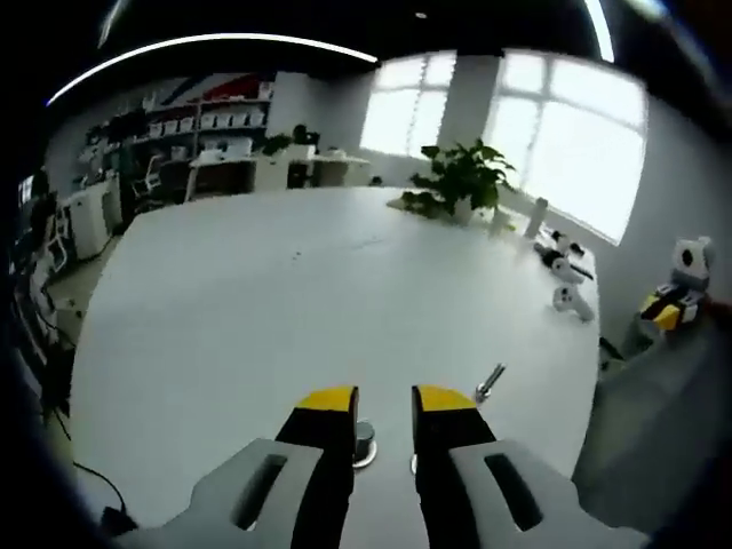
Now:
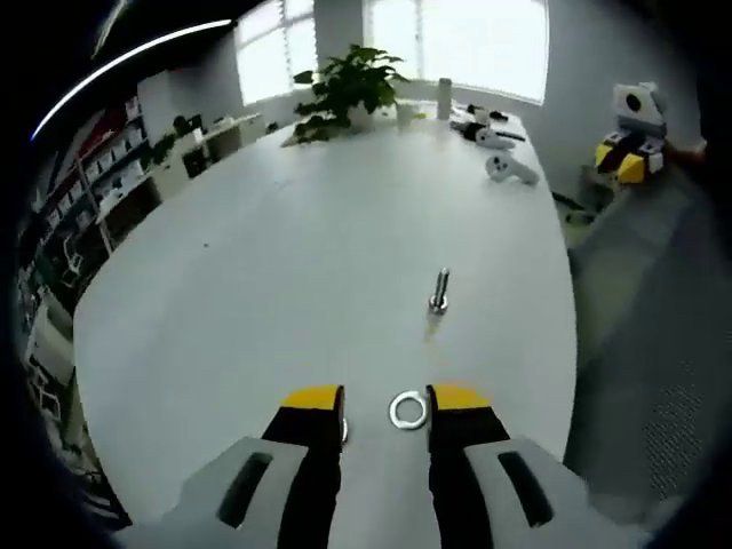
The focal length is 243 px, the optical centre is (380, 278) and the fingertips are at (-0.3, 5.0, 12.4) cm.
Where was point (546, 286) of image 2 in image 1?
[569, 408]
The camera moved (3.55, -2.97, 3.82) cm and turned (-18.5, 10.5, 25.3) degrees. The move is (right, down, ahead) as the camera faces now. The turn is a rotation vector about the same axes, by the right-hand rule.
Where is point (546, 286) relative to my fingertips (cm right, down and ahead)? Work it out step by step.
Match in image 1: (569, 408)
Lens distortion: too large to triangulate
Estimated depth ≈ 26.1 cm
Right of the camera ≈ 21.4 cm
Down from the camera ≈ 1.0 cm
From the fingertips = (right, down, depth) - fingertips = (21.4, 1.0, 26.1) - (-0.3, 5.0, 12.4) = (21.7, -4.0, 13.7) cm
Between the fingers? no
